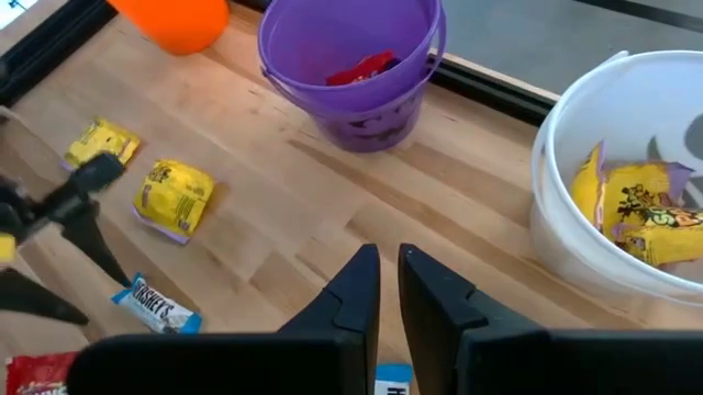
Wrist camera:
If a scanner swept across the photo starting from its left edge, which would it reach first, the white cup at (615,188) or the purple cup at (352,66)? the purple cup
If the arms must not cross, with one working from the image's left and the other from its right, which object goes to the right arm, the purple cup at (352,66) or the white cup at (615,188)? the white cup
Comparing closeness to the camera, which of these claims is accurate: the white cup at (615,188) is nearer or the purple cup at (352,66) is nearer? the white cup is nearer
